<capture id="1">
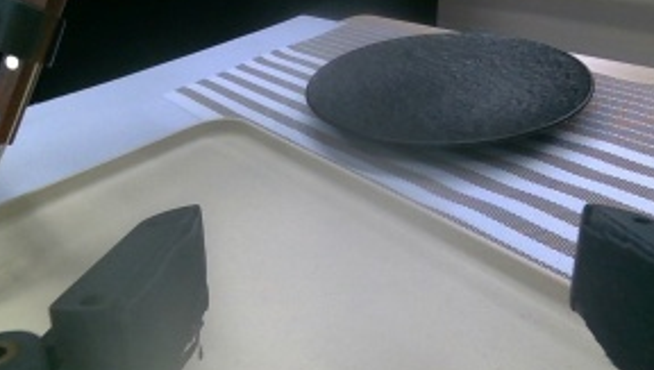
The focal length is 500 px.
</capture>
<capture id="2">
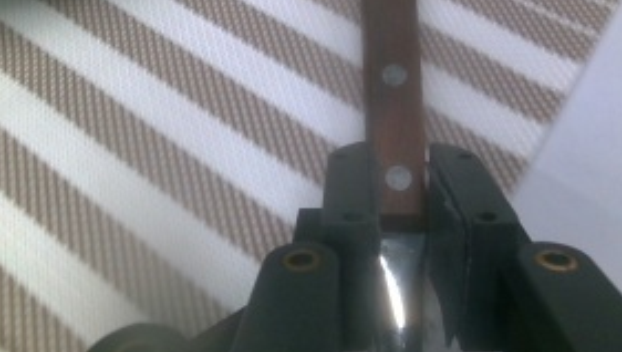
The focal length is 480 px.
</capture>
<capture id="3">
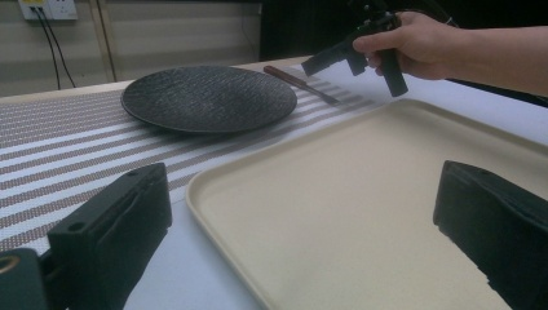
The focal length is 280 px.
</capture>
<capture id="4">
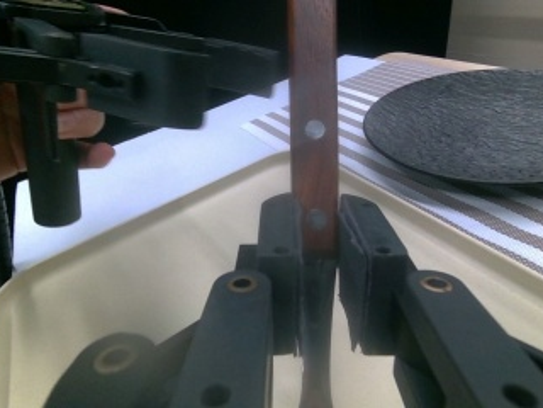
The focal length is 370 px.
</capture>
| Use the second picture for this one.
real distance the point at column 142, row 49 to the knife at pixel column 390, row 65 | 0.072 m. |
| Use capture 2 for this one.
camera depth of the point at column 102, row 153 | 0.122 m. |
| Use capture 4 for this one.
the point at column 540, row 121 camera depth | 0.297 m. |
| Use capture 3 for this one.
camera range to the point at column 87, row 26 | 1.198 m. |
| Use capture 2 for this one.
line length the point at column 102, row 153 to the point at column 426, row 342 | 0.088 m. |
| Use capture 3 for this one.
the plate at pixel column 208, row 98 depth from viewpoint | 0.373 m. |
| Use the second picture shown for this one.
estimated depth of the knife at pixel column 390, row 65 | 0.097 m. |
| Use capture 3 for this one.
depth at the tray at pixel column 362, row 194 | 0.244 m. |
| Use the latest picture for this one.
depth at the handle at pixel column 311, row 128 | 0.091 m. |
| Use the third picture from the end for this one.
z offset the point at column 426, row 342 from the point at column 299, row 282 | 0.020 m. |
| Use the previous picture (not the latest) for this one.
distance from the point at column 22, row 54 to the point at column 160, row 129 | 1.198 m. |
